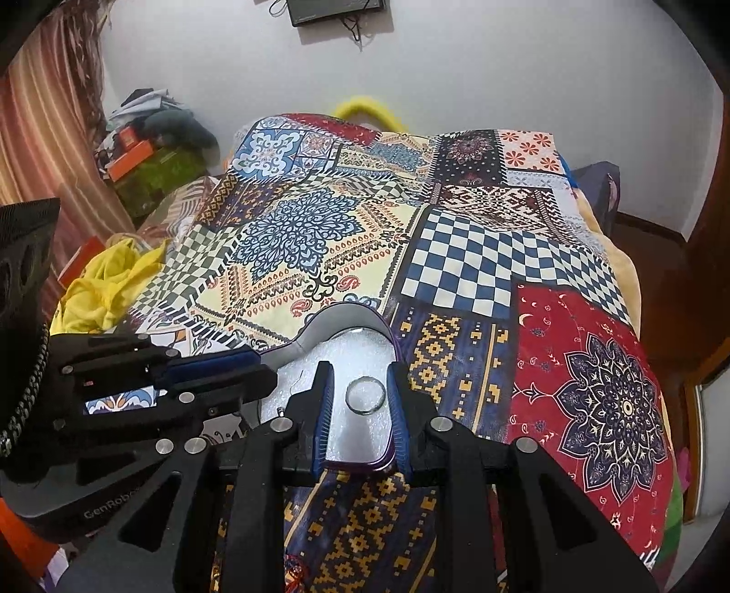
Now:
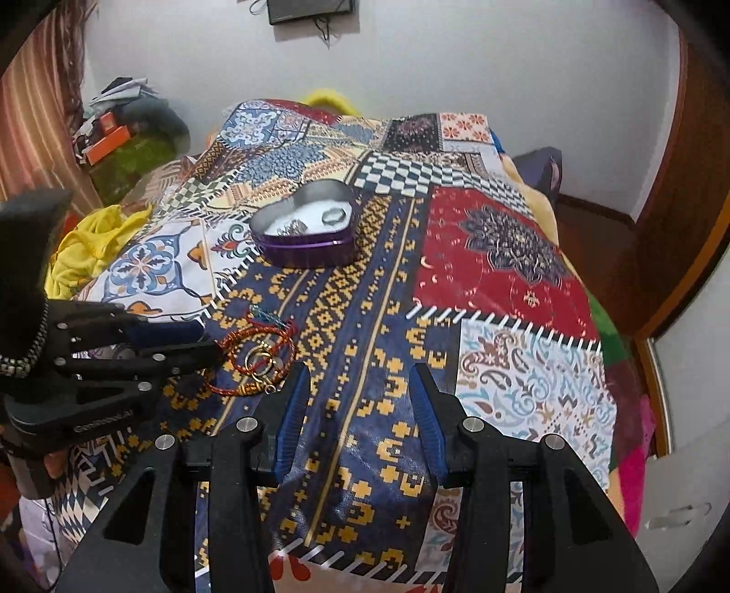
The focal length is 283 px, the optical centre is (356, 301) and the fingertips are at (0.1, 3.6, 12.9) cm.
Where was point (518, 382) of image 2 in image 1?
out of view
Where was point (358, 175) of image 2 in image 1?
[408, 270]
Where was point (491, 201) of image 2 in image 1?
[591, 312]
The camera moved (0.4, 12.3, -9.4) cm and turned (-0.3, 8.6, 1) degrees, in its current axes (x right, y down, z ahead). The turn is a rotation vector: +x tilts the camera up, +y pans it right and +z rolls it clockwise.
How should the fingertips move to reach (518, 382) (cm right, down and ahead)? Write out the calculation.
Match in image 1: out of view, so can't triangulate
Estimated depth ≈ 13.7 cm
Right of the camera ≈ 9.2 cm
Down from the camera ≈ 4.6 cm
From the fingertips = (right, down, depth) − fingertips = (9.2, 4.6, 13.7) − (0.1, 3.6, 12.9) = (9.1, 1.0, 0.8) cm
Between the fingers? no
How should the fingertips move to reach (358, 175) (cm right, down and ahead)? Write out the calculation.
Match in image 1: (408, 270)
Lens distortion: too large to triangulate
Estimated depth ≈ 30.8 cm
Right of the camera ≈ 0.3 cm
Down from the camera ≈ -14.8 cm
From the fingertips = (right, down, depth) − fingertips = (0.3, -14.8, 30.8) − (0.1, 3.6, 12.9) = (0.2, -18.4, 17.9) cm
Between the fingers? no
